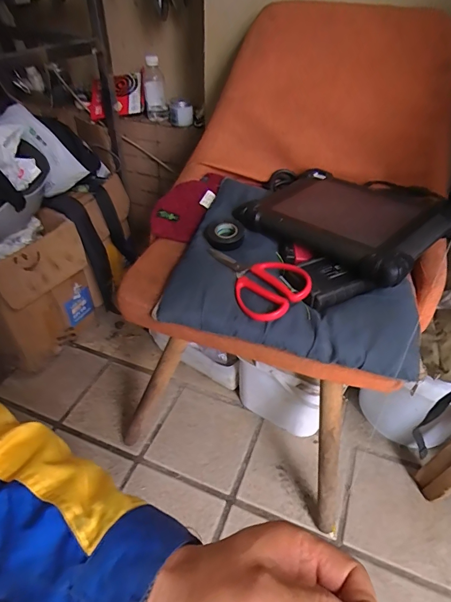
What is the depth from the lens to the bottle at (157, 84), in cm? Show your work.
Opposite edges: (148, 54), (158, 122)
Actual size across the view ≈ 17.8 cm
Size in the image = √((158 - 148)² + (122 - 54)²) = 69 px
Focal length ≈ 390 px
Depth = focal length · actual size / size in the image = 390 · 17.8 / 69 = 100.6 cm
